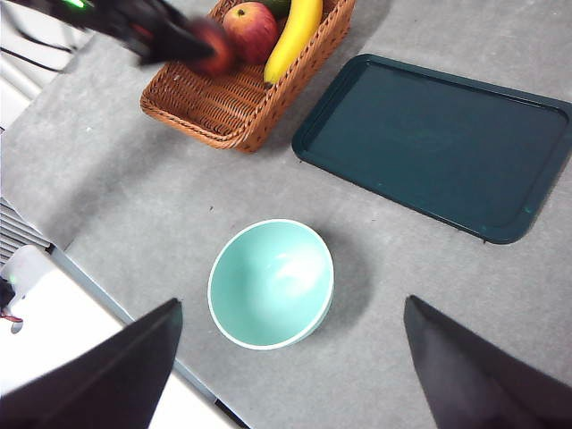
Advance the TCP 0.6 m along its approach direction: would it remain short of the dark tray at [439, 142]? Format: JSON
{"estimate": false}
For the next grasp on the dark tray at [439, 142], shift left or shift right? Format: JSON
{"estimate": "right"}
